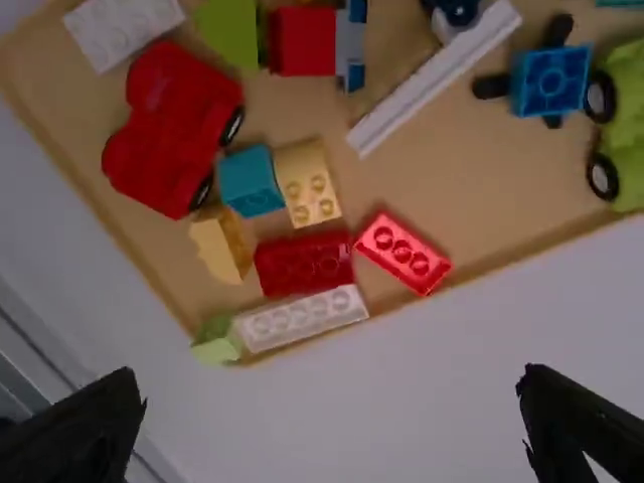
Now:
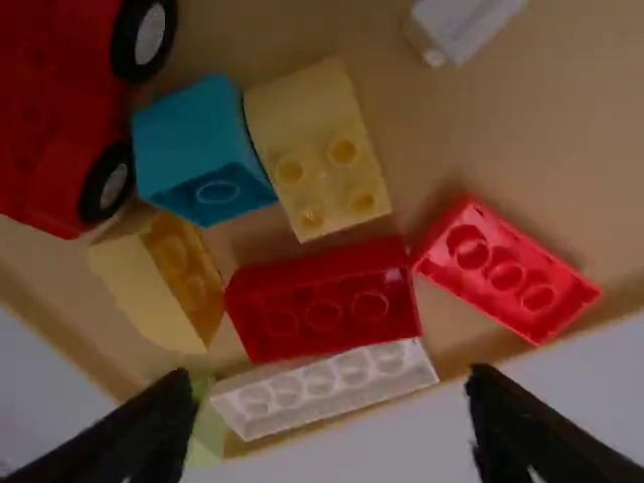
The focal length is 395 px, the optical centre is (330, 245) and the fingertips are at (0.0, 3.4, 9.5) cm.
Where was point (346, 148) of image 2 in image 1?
[320, 183]
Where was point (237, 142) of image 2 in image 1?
[270, 178]
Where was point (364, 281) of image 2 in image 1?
[326, 251]
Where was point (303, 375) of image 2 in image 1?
[291, 310]
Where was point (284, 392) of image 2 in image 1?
[278, 321]
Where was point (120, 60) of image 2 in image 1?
[220, 140]
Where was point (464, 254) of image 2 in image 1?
[380, 241]
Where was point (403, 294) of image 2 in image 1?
[346, 259]
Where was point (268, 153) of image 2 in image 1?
[283, 184]
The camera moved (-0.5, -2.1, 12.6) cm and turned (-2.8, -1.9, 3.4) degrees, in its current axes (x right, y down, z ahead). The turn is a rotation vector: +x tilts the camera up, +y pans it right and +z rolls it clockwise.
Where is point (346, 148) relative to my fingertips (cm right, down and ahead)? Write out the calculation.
Same point in image 1: (320, 183)
Lens distortion: small
Corrected for the turn = (320, 183) rotated by (2.8, 1.9, -3.4) degrees = (329, 163)
Disparity in x = 329 - 346 = -17 px
Pixels from centre = 329 - 330 = -1 px
Depth = (focal length · move right - pixels from centre · move ahead) / disparity = (395 · (-0.5) - (-1) · 12.6) / (-17) = (-197.5 - (-12.6)) / (-17) = -184.9 / (-17) = 10.9 cm
Right of the camera = (x - centre x) · depth / focal length = (346 - 330) · 10.9 / 395 = 0.4 cm
Down from the camera = (y - centre y) · depth / focal length = (148 - 245) · 10.9 / 395 = -2.7 cm
From the fingertips = (right, down, depth) - fingertips = (0.4, -2.7, 10.9) - (0.0, 3.4, 9.5) = (0.4, -6.1, 1.4) cm
If I closed now, would that point be between the fingertips? no
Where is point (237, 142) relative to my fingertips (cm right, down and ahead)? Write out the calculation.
Same point in image 1: (270, 178)
Lens distortion: small
Corrected for the turn = (270, 178) rotated by (2.8, 1.9, -3.4) degrees = (278, 162)
Disparity in x = 278 - 237 = 41 px
Pixels from centre = 278 - 330 = -52 px
Depth = (focal length · move right - pixels from centre · move ahead) / disparity = (395 · (-0.5) - (-52) · 12.6) / 41 = (-197.5 - (-655.2)) / 41 = 457.7 / 41 = 11.2 cm
Right of the camera = (x - centre x) · depth / focal length = (237 - 330) · 11.2 / 395 = -2.6 cm
Down from the camera = (y - centre y) · depth / focal length = (142 - 245) · 11.2 / 395 = -2.9 cm
From the fingertips = (right, down, depth) - fingertips = (-2.6, -2.9, 11.2) - (0.0, 3.4, 9.5) = (-2.6, -6.3, 1.7) cm
If I closed now, would that point be between the fingertips? no
